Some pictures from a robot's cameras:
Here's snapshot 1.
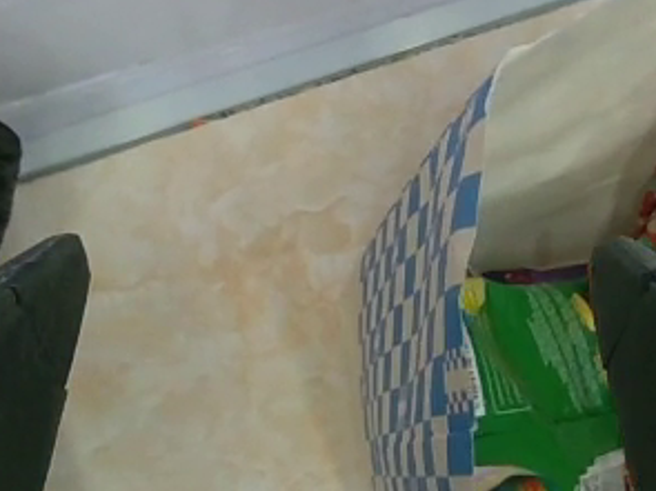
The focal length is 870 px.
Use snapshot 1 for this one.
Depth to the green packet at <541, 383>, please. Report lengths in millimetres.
309 millimeters.
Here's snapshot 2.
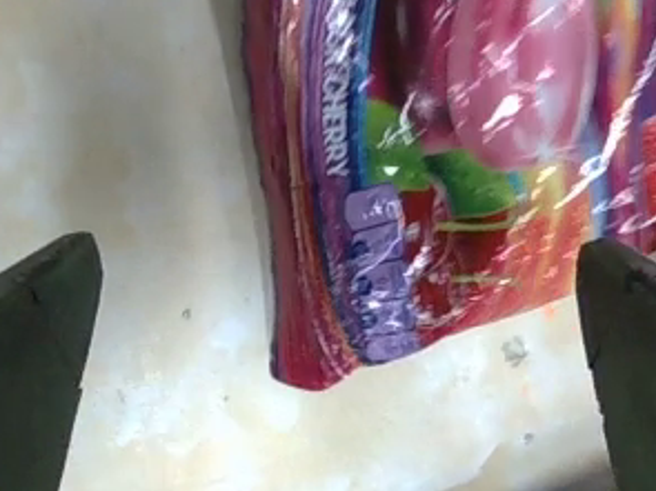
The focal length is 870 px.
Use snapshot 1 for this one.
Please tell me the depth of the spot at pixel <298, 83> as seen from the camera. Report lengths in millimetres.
Somewhere near 482 millimeters.
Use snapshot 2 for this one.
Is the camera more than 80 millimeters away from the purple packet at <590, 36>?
Yes.
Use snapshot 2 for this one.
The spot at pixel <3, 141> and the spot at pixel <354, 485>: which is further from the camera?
I think the spot at pixel <354, 485>.
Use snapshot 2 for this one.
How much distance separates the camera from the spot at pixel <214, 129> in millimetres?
It's 185 millimeters away.
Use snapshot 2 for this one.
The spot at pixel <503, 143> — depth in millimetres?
The spot at pixel <503, 143> sits about 178 millimeters away.
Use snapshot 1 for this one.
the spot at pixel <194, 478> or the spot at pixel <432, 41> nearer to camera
I'd say the spot at pixel <194, 478>.
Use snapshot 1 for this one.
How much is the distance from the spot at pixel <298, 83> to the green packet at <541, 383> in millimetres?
About 240 millimeters, straight-line.
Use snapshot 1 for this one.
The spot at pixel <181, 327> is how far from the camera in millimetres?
Close to 441 millimeters.
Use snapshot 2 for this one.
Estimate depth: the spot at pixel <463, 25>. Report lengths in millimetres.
That's 167 millimeters.
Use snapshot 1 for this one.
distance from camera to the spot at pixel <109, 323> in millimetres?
I'd estimate 440 millimeters.
